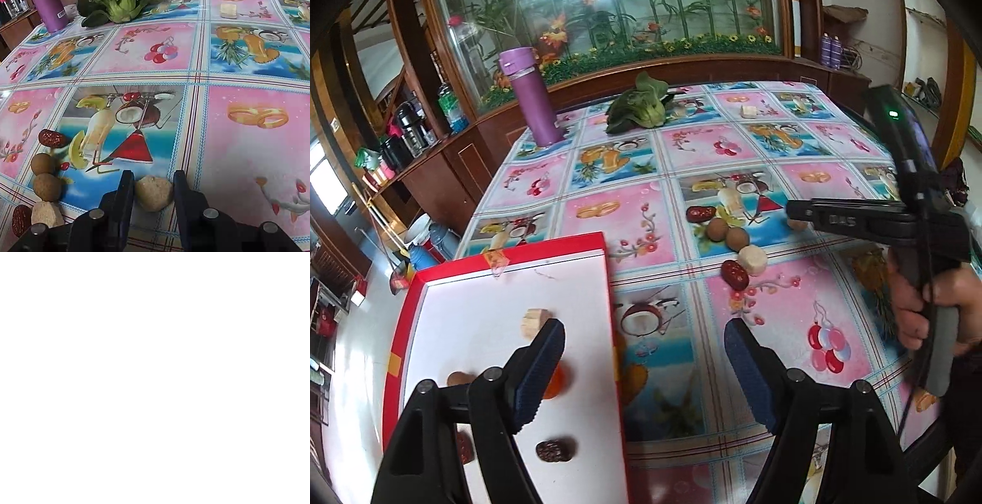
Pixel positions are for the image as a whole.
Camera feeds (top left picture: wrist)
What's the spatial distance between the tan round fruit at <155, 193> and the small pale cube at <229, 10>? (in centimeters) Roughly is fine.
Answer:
28 cm.
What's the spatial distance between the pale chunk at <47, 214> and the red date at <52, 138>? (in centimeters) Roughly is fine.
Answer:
7 cm.
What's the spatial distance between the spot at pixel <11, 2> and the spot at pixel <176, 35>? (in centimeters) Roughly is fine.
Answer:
180 cm.
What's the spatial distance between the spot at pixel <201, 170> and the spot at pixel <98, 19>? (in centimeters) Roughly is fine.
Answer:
33 cm.
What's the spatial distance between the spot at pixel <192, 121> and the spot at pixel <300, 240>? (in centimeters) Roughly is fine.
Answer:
12 cm.
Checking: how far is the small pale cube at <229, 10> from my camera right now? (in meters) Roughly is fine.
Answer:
0.25 m.
